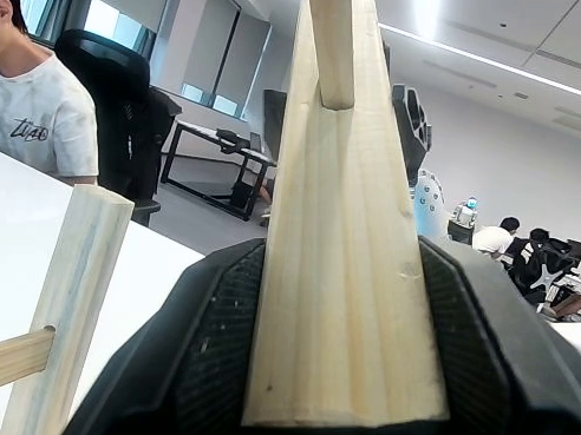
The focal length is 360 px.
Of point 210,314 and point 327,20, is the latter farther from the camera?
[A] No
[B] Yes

B

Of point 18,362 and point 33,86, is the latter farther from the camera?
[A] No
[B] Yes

B

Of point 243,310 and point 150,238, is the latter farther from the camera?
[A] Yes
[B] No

A

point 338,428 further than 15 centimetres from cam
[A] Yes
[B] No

B

